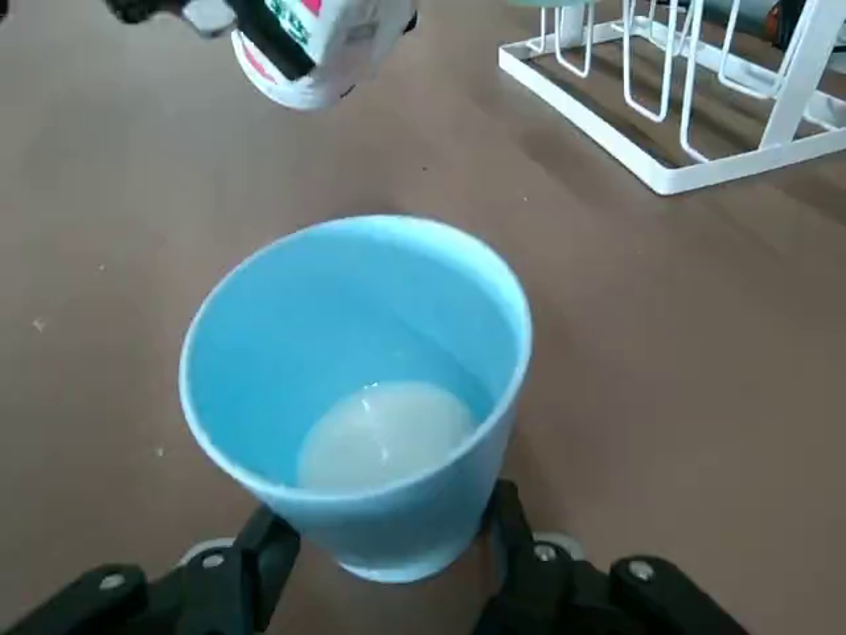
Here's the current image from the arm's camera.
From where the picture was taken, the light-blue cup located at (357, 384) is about 16.6cm away.
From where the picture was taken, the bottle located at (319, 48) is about 17.1cm away.
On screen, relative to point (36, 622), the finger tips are higher.
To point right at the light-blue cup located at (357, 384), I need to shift 1.3cm left and 3.2cm up.
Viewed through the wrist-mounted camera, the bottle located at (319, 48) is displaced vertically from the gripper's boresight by 14.3cm up.
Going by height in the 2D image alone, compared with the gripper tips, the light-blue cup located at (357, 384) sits higher.
